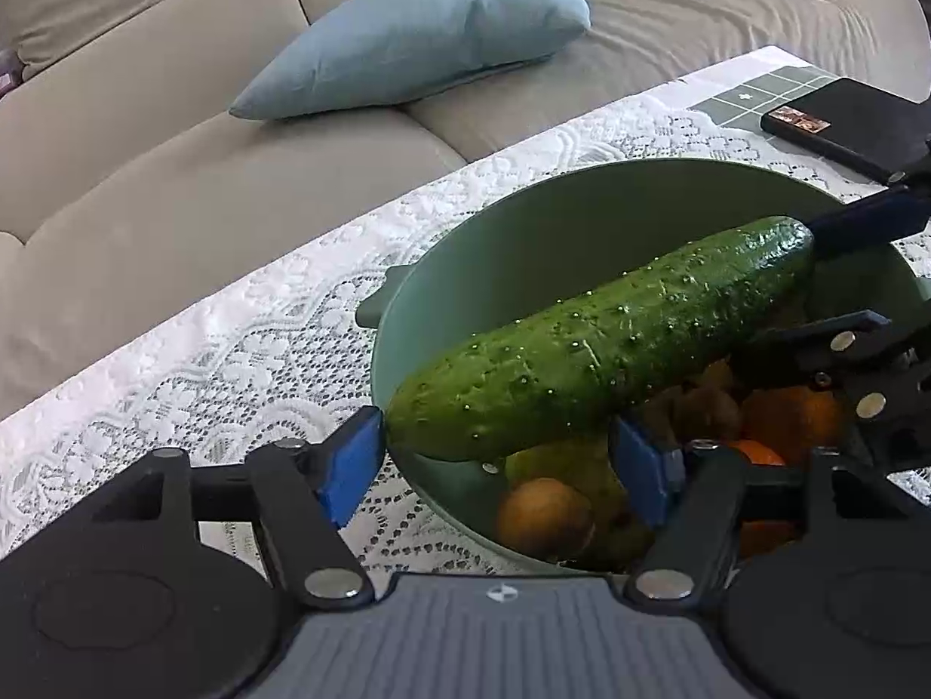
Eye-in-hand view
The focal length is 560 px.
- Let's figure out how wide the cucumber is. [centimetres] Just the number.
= 3.2
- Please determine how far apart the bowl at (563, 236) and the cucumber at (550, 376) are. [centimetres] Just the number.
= 13.7
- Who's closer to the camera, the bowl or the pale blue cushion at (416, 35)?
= bowl
